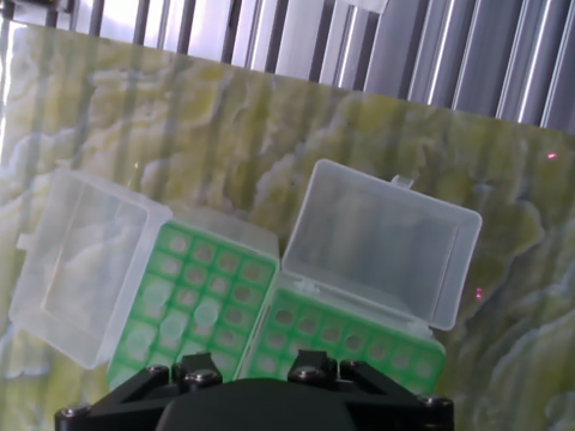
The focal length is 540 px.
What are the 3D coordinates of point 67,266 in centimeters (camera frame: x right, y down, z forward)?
(-20.5, 4.7, 49.8)

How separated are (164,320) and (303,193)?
0.610ft

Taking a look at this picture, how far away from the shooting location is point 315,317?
1.213ft

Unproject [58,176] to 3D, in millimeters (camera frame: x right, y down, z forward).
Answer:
(-210, -36, 488)

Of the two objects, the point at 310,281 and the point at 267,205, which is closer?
the point at 310,281

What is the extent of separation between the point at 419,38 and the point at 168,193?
0.262m

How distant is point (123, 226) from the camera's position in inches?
19.46

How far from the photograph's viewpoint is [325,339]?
37.1cm

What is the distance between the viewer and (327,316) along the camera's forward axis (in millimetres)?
370

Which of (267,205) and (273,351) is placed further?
(267,205)

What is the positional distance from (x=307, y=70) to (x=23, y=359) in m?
0.382

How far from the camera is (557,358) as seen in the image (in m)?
0.513

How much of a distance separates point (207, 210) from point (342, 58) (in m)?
0.182

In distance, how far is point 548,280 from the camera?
50.3 cm

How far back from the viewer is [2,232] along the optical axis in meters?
0.497

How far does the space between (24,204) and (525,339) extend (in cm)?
47.9

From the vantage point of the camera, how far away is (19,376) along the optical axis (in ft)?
1.689

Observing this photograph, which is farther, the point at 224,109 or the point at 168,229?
the point at 224,109

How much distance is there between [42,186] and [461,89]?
1.274ft

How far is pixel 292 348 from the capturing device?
1.221 feet

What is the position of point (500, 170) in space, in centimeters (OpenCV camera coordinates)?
(18.8, -4.0, 48.9)
